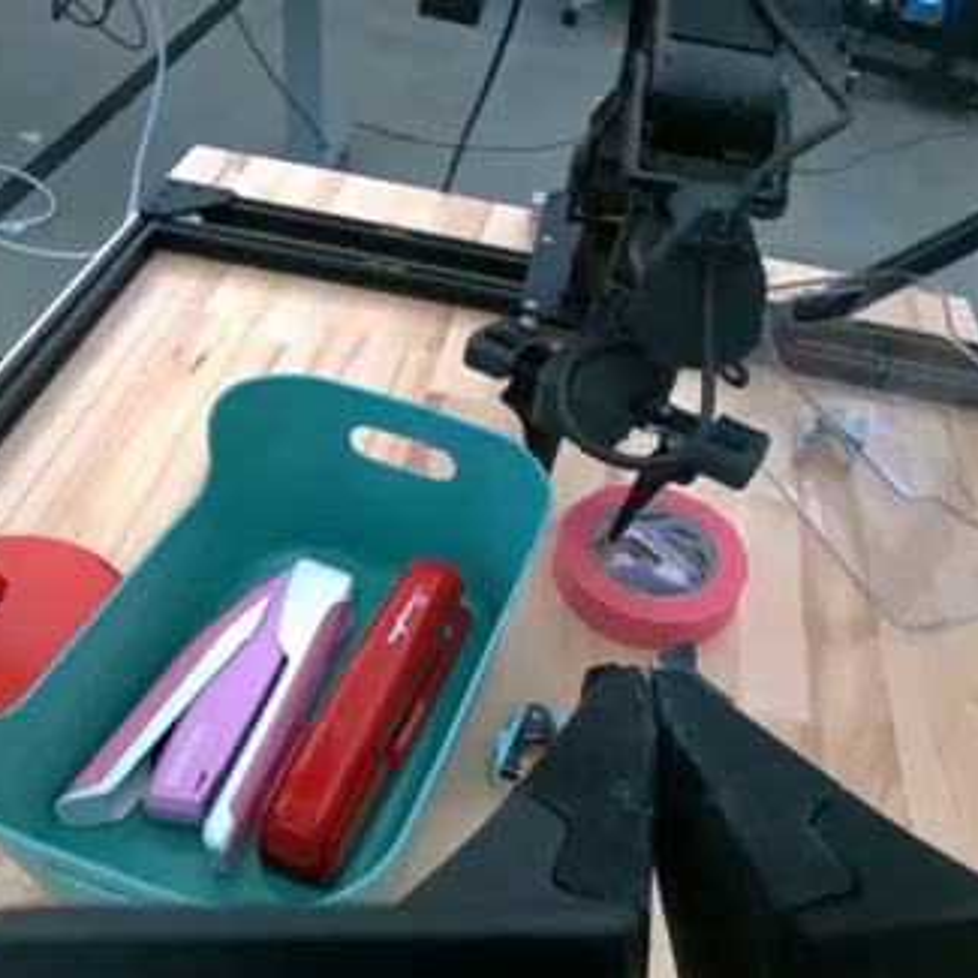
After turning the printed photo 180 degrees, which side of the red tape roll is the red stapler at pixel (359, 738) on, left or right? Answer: Right
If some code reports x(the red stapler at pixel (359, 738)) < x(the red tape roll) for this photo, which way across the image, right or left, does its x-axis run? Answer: Right
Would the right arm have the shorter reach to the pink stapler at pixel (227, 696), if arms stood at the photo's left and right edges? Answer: No
